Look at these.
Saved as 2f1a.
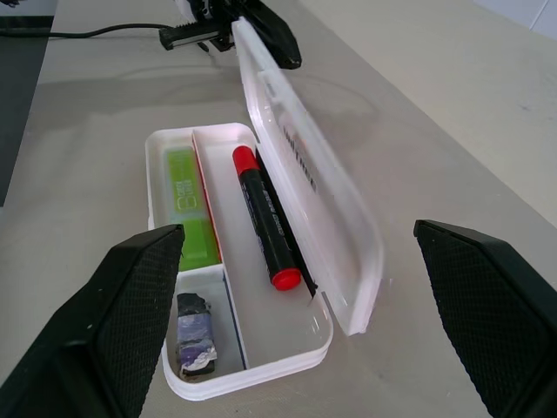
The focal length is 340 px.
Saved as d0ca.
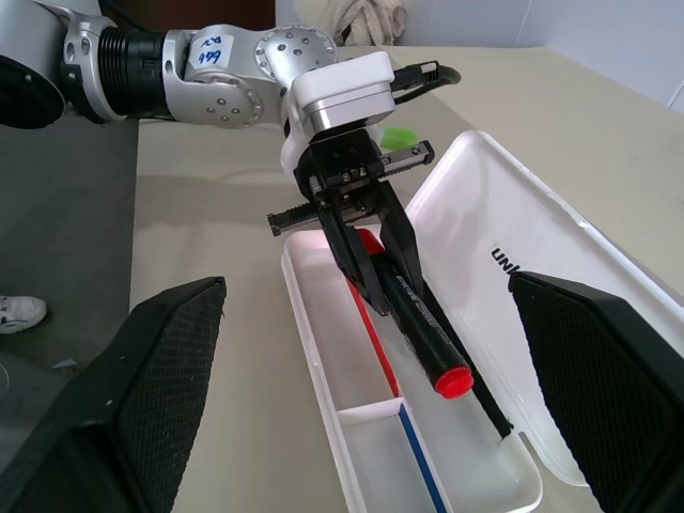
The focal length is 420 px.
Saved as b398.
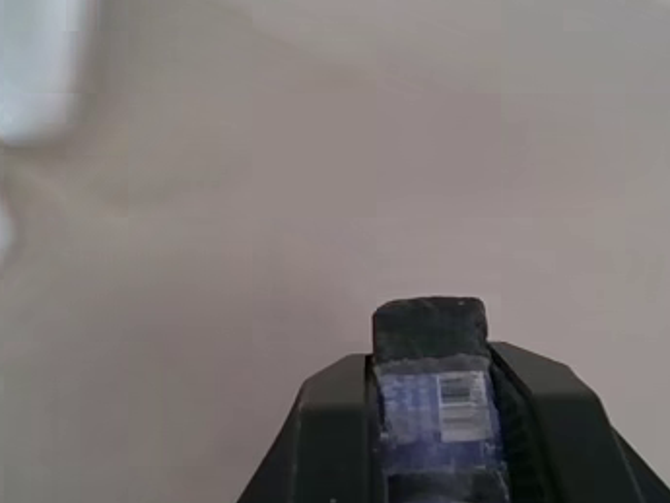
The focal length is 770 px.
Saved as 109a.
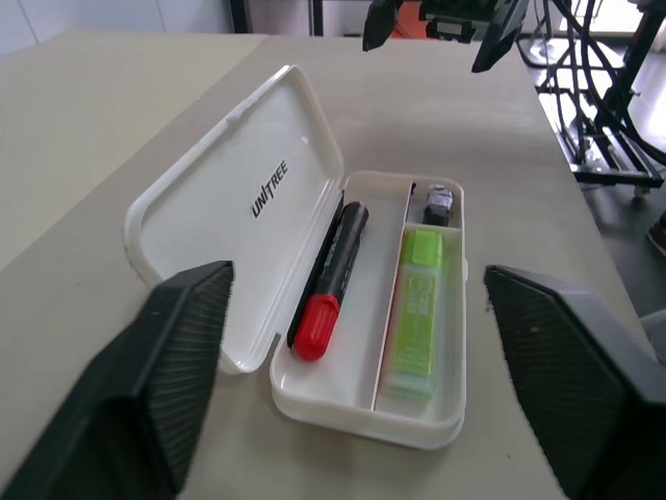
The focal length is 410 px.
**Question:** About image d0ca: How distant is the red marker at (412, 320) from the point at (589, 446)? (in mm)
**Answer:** 137 mm

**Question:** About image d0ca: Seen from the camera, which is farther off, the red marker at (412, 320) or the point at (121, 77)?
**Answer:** the point at (121, 77)

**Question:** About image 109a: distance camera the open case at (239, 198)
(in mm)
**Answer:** 205 mm

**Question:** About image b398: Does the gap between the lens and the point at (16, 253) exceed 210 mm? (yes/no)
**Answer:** no

